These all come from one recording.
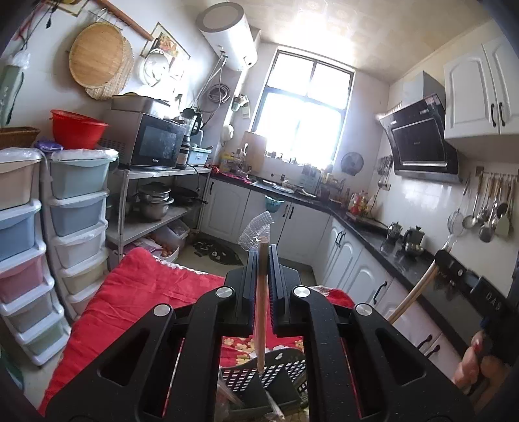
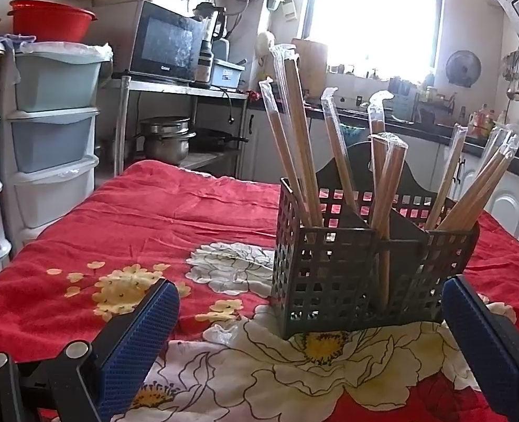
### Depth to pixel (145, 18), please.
The estimated depth of pixel (145, 18) from the camera is 0.90 metres.

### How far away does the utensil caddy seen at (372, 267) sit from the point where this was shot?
In this image, the depth of the utensil caddy seen at (372, 267) is roughly 0.24 metres.

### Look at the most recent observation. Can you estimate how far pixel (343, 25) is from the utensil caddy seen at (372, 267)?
Taking depth into account, the utensil caddy seen at (372, 267) and pixel (343, 25) are 2.58 metres apart.

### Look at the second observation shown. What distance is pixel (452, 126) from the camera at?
The distance between the lens and pixel (452, 126) is 1.98 metres.

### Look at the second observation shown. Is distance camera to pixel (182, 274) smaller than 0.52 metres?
yes

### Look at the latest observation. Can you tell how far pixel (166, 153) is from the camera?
Along the camera's viewing axis, pixel (166, 153) is 1.33 metres out.

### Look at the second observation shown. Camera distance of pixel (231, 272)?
Along the camera's viewing axis, pixel (231, 272) is 0.33 metres out.

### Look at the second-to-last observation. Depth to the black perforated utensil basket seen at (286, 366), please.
The distance between the lens and the black perforated utensil basket seen at (286, 366) is 0.25 metres.

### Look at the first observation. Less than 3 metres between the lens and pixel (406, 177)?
yes

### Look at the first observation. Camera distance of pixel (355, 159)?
Pixel (355, 159) has a depth from the camera of 2.21 metres.

